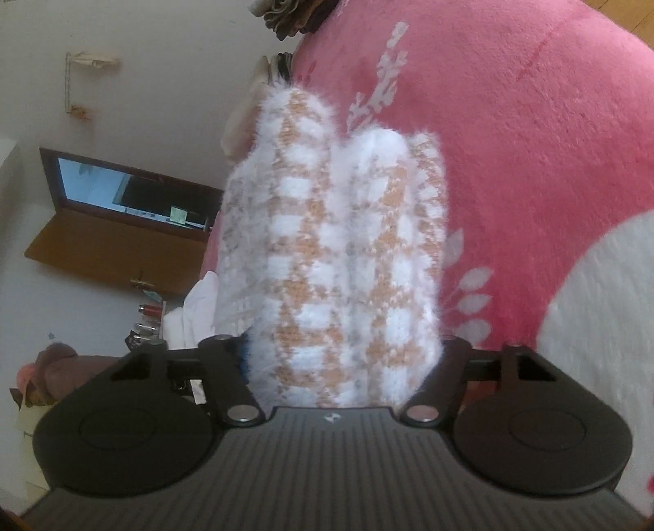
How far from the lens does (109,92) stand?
4.180ft

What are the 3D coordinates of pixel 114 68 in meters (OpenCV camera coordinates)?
(-1.223, -1.061, 1.144)

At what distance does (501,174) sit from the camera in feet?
0.41

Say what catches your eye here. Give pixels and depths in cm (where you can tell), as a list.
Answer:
- glass panel [94, 182]
- pink blanket [531, 143]: 11.2 cm

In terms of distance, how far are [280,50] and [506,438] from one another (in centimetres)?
166.6

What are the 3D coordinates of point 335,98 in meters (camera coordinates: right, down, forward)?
(0.005, -0.187, 0.328)

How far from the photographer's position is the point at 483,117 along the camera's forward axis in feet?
0.46

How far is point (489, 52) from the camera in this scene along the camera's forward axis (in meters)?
0.14

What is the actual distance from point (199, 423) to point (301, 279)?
0.167 feet

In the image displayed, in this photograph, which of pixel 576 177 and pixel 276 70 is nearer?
pixel 576 177

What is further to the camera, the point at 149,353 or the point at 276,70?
the point at 276,70

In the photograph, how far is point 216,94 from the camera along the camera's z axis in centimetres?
148.2

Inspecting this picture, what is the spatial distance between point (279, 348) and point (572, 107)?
0.15m

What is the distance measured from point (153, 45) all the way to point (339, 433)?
1807 mm

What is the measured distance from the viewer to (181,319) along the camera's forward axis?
743 millimetres

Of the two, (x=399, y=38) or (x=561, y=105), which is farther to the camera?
(x=399, y=38)

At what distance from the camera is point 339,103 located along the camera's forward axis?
315mm

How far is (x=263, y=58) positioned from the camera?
64.3 centimetres
